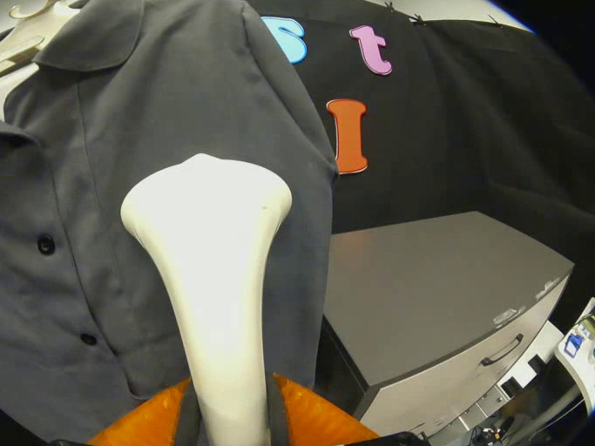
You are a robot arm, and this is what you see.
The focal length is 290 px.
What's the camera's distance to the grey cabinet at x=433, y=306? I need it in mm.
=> approx. 319 millimeters
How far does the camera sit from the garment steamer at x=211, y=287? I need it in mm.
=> approx. 121 millimeters
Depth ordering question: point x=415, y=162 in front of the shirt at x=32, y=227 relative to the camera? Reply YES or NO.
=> NO
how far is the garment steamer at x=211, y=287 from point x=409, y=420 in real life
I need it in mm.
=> approx. 453 millimeters
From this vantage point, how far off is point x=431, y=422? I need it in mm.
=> approx. 438 millimeters
